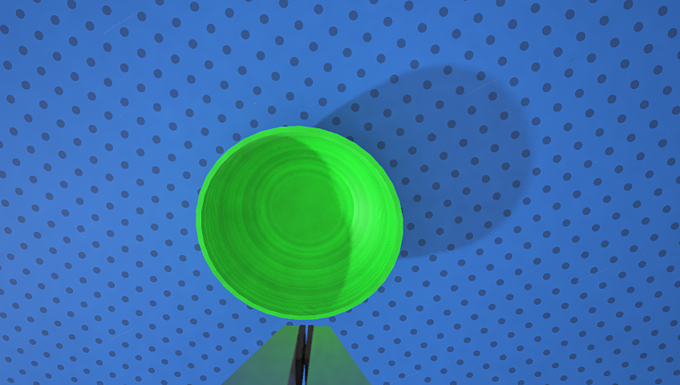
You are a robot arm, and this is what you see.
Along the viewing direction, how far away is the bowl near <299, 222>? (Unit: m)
0.248m.
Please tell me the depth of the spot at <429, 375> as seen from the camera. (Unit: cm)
28.7cm.
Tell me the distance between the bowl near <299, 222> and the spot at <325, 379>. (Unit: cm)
14.8cm.
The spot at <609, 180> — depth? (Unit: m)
0.240m.
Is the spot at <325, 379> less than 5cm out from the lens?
No.
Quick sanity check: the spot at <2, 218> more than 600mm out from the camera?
No.
